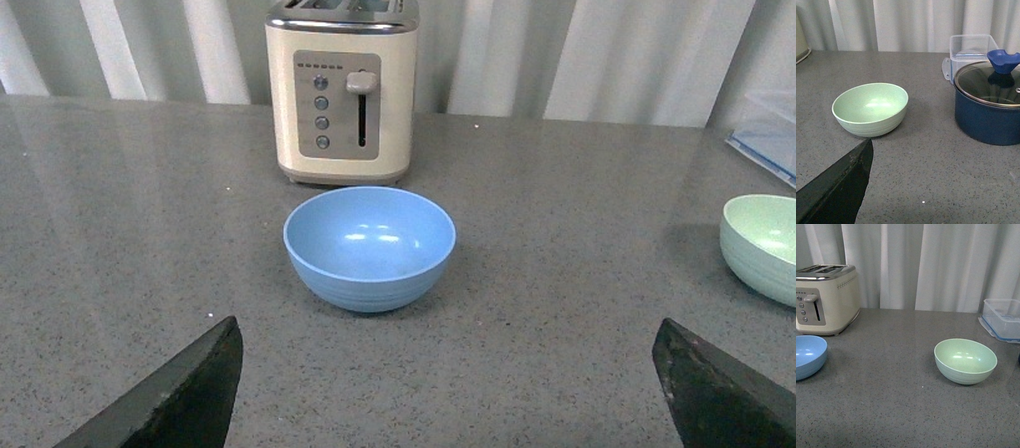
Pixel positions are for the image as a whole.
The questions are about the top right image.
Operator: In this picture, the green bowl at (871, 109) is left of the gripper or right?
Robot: Left.
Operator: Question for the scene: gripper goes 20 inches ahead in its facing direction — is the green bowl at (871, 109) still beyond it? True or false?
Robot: False.
